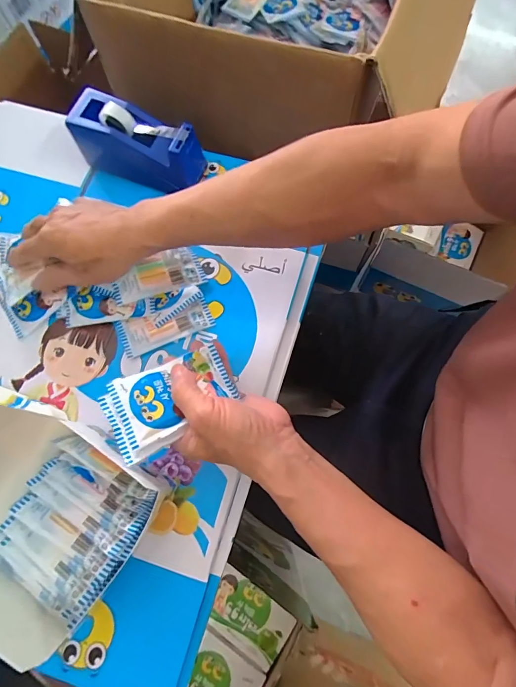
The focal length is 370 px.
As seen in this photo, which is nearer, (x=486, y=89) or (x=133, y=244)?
(x=133, y=244)

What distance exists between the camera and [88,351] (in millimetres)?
414

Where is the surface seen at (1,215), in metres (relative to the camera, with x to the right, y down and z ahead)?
(-0.329, -0.165, 0.470)

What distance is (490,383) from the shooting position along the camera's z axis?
0.279 metres

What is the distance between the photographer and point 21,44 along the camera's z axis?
80.9cm

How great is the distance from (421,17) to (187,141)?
83.1 cm

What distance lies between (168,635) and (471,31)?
198.0cm

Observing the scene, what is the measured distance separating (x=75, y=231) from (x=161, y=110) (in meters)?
0.250

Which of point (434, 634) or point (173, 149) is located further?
point (173, 149)

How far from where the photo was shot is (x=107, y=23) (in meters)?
0.407

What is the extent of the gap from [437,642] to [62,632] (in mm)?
287

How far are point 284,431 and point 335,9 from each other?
0.710 m

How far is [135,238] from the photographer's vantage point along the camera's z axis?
0.331m

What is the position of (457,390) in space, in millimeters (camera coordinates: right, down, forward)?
(170, 40, 312)

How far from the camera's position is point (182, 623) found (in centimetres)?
33.6

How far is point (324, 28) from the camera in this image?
585 mm

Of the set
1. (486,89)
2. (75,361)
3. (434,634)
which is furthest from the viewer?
(486,89)

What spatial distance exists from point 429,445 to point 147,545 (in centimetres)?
28.7

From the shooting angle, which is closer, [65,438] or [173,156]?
[65,438]

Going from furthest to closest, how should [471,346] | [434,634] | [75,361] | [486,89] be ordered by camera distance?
[486,89] → [75,361] → [471,346] → [434,634]

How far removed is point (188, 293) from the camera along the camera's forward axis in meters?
0.420

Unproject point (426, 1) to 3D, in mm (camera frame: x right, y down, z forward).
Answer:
(379, -769, 822)

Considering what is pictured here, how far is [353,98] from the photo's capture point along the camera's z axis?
1.306 feet
